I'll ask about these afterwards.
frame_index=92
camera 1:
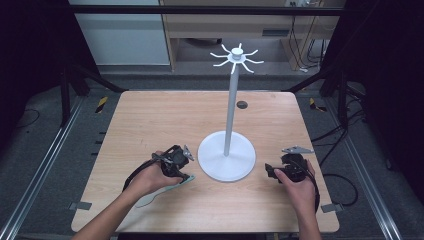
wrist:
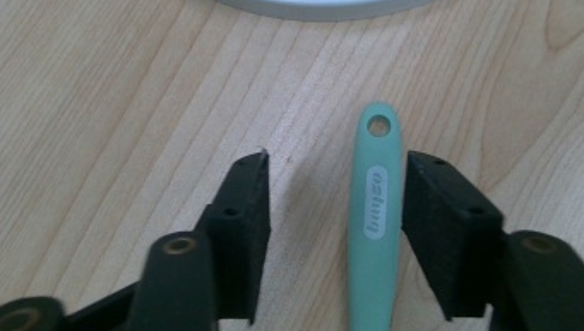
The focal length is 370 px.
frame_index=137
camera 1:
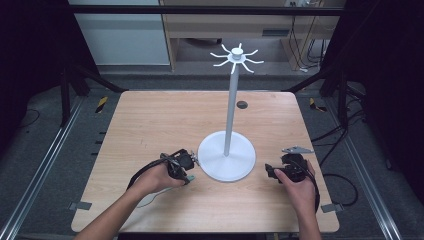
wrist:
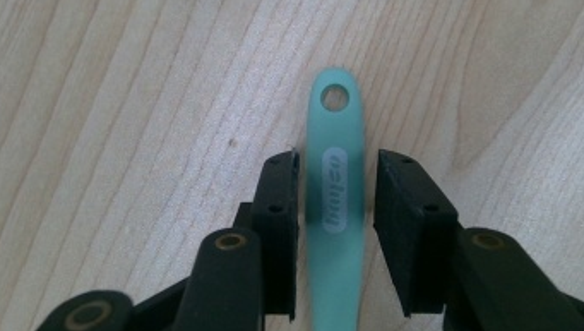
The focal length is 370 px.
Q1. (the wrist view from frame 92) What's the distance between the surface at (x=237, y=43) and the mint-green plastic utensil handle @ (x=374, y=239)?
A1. Roughly 0.088 m in a straight line.

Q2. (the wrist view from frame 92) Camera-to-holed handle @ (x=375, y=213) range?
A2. Depth: 0.124 m.

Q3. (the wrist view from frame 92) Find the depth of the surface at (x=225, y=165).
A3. Roughly 0.141 m.

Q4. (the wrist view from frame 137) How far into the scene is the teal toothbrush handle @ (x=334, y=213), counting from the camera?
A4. It's 0.098 m away.

